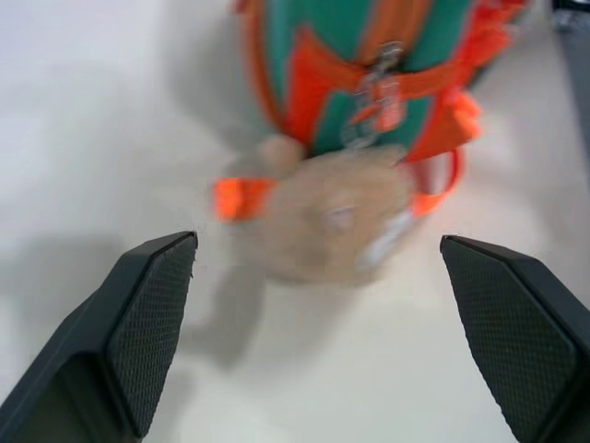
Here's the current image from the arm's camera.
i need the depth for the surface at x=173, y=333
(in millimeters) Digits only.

88

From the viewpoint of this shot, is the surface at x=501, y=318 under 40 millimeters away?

No

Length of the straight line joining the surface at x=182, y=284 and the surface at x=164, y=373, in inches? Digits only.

0.9

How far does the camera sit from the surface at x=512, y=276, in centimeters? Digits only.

7.3

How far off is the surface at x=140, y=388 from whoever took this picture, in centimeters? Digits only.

6.8

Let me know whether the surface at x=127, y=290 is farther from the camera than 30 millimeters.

Yes

